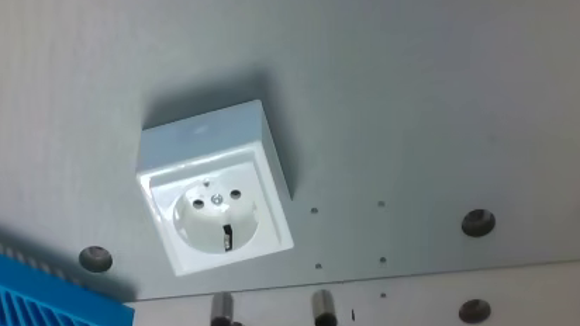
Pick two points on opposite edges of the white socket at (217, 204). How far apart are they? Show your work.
True span: about 7.4 cm
Edge pixels: (193, 117), (234, 261)
Apparent span = sqrt((234 - 193)^2 + (261 - 117)^2) = 150 px
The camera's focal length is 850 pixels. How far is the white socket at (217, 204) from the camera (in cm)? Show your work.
Depth = focal length * true span / apparent span = 850 * 7.4 / 150 = 41.9 cm
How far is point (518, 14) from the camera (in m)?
0.404
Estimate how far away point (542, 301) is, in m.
0.490
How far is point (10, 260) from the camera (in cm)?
45.7
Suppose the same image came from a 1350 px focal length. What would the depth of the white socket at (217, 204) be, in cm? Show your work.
Depth = focal length * true span / apparent span = 1350 * 7.4 / 150 = 66.6 cm
